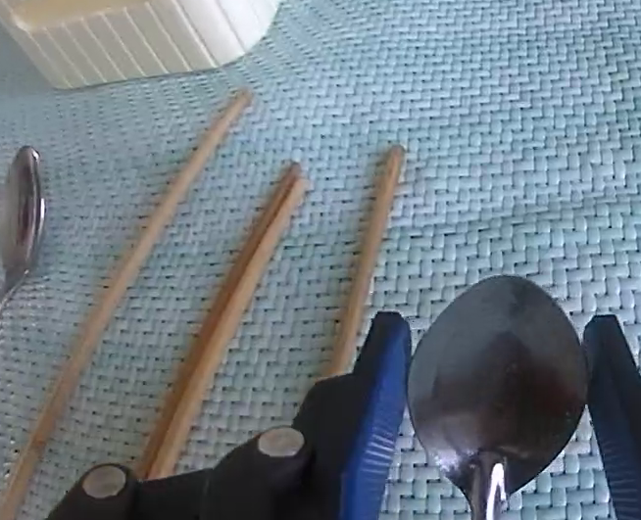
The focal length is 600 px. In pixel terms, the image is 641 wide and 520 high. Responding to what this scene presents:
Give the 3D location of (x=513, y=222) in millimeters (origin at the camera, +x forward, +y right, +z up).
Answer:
(193, 64, 12)

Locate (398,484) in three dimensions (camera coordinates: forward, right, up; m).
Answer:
(0.172, 0.020, -0.068)

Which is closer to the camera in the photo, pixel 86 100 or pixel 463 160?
pixel 463 160

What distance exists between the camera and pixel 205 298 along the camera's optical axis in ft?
0.746

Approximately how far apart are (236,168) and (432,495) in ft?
0.492

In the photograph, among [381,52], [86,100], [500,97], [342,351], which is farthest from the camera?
[86,100]

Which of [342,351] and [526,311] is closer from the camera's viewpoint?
[526,311]

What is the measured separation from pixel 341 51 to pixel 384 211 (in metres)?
0.087

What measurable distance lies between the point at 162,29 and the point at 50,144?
0.343ft

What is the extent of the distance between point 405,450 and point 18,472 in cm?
16.4

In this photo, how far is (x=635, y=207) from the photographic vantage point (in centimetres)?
17.9

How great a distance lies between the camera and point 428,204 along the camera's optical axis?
210 mm

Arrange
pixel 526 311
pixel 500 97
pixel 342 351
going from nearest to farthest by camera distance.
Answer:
pixel 526 311 < pixel 342 351 < pixel 500 97

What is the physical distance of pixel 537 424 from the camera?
0.328 ft

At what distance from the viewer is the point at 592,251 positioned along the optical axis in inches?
7.02

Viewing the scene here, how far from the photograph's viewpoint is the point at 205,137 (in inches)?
10.24

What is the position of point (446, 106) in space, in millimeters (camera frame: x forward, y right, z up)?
(226, 48, 60)

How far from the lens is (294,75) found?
0.849ft

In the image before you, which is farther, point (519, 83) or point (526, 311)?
point (519, 83)

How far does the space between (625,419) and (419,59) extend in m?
0.195

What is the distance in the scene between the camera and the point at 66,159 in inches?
11.83

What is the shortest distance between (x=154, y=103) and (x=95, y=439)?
162 mm

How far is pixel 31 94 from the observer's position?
35.0cm
